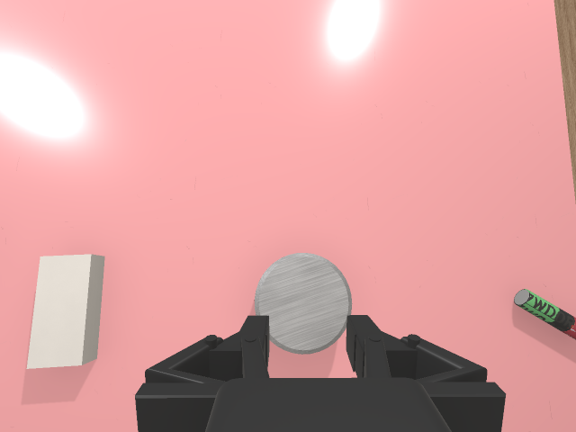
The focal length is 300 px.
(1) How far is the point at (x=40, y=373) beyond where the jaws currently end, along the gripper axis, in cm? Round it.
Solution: 11
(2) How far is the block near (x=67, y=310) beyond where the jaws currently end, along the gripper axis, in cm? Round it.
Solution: 11
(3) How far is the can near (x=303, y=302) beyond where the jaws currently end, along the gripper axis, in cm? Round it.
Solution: 11
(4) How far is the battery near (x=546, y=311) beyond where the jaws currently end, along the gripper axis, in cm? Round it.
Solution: 13
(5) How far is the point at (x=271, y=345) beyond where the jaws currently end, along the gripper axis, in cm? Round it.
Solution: 13
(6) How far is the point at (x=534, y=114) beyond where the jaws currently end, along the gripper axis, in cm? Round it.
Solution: 23
